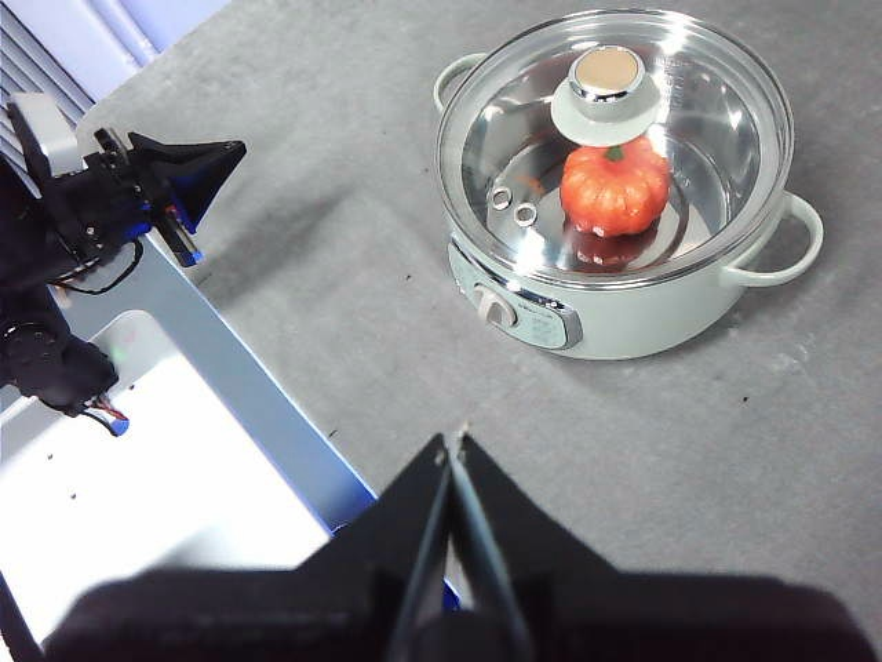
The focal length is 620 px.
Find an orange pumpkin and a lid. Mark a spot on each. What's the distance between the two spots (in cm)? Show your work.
Orange pumpkin: pixel (613, 186), depth ~ 45.6 cm
Lid: pixel (586, 182), depth ~ 46.4 cm
Difference in the image plane ~ 1.9 cm
Depth difference = 46.4 - 45.6 = 0.8 cm
Total distance = sqrt(difference in the image plane**2 + depth difference**2) = sqrt(1.9**2 + 0.8**2) = 2.1 cm
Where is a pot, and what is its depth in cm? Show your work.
Pixel: (568, 290)
Opposite edges: (450, 228), (793, 134)
Size in the image = sqrt((793 - 450)**2 + (228 - 134)**2) = 356 px
Physical size ~ 23.2 cm
Depth = focal length * physical size / size in the image = 620 * 23.2 / 356 = 40.4 cm
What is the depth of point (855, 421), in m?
0.452
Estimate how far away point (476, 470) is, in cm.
11.0
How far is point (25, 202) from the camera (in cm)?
42.5
